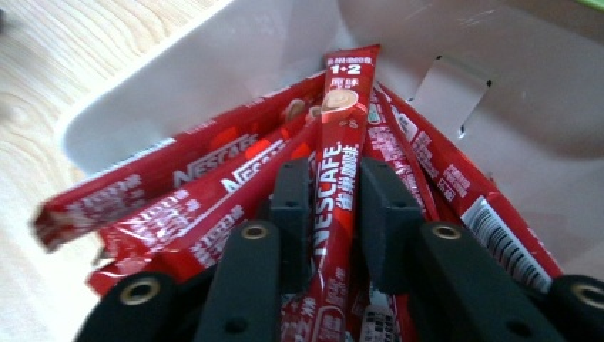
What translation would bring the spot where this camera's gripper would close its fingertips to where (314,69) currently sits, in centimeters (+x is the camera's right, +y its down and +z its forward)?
(-0.3, -5.7, 4.1)

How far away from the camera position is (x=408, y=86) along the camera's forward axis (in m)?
0.16

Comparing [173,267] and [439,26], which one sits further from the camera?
[439,26]

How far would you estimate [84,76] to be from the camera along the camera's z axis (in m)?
0.23

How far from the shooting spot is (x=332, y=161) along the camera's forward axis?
0.09 metres

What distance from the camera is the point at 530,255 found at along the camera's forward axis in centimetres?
6.5

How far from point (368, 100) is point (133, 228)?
0.300 feet

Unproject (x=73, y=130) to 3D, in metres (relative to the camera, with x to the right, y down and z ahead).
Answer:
(-0.058, -0.010, 0.078)

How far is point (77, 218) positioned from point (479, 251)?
3.79 inches

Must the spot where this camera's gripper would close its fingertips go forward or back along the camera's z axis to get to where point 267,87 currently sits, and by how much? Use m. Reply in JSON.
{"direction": "forward", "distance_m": 0.020}

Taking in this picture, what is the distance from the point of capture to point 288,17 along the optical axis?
0.390 feet

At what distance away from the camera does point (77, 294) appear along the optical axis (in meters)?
0.16

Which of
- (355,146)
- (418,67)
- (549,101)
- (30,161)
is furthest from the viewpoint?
(30,161)

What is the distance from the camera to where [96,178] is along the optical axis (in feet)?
0.27

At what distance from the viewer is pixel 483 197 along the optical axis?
76 mm

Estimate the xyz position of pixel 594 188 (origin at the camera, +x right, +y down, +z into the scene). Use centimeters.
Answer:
(12.3, 0.8, 12.9)

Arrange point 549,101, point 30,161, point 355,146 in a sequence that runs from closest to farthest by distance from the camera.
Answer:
point 355,146, point 549,101, point 30,161

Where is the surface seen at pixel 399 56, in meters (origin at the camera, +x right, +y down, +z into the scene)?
(0.047, -0.055, 0.148)

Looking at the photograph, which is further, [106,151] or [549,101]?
[549,101]

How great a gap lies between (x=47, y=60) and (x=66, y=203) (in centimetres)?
23.4

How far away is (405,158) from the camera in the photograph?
0.305 ft

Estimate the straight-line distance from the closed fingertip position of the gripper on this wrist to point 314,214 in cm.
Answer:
3.2

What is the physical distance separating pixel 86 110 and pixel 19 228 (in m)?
0.15

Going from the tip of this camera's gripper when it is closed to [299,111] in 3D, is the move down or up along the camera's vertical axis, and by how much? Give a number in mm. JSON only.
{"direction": "up", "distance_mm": 33}

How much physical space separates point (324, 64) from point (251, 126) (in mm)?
62

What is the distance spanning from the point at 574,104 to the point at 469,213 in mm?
74

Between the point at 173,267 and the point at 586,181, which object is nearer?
the point at 173,267
